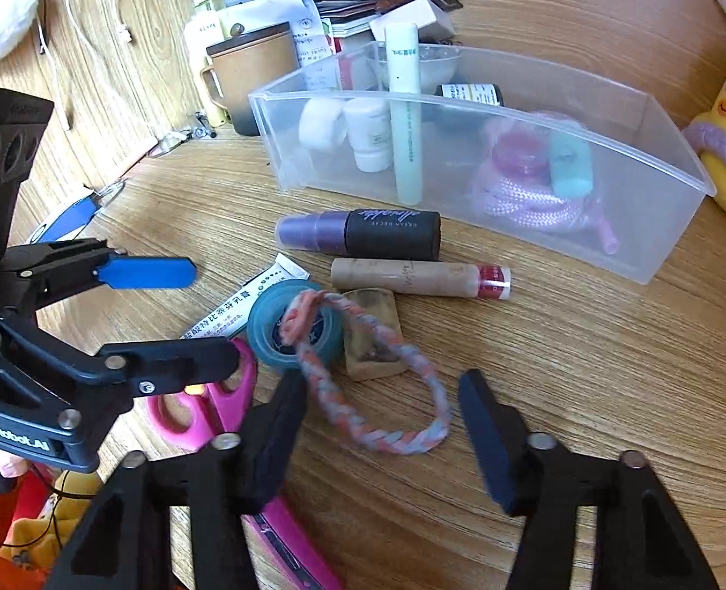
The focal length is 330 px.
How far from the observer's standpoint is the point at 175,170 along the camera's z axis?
30.6cm

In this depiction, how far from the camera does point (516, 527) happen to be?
0.280 feet

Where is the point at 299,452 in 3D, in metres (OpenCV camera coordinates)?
(-0.025, 0.061, 0.116)

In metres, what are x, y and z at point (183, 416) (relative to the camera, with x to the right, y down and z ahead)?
(-0.083, 0.055, 0.129)

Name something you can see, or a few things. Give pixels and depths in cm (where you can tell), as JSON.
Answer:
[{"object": "brown lidded mug", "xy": [248, 79], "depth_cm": 25.5}, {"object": "tan block", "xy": [367, 340], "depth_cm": 13.1}, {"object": "clear plastic bin", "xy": [656, 219]}, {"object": "white ointment tube", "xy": [237, 310], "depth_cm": 13.9}, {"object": "red cap", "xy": [494, 282], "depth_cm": 13.6}, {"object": "teal tape roll", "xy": [263, 336], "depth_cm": 12.9}]

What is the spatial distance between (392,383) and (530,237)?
108 mm

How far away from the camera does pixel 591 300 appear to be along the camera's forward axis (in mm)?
137

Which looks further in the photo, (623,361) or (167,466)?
(623,361)

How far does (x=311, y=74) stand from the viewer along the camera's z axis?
7.89 inches

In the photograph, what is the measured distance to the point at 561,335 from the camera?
0.423 feet

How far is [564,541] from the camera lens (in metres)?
0.041

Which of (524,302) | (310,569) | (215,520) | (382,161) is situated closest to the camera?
(215,520)

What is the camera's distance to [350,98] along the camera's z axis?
145 mm

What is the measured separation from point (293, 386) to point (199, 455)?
42 mm

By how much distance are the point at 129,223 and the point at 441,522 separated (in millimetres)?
331

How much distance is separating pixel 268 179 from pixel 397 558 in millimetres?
256

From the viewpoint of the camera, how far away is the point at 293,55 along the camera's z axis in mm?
265

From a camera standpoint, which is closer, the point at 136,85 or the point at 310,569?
the point at 310,569
